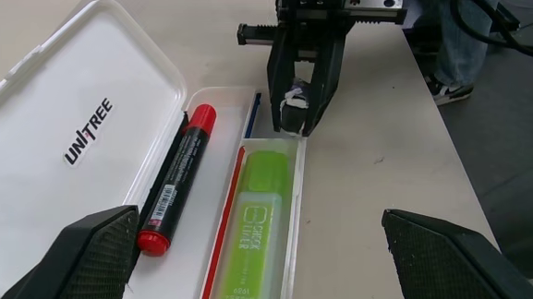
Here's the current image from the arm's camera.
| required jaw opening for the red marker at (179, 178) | 1.6 cm |
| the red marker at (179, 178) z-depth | 21.8 cm |
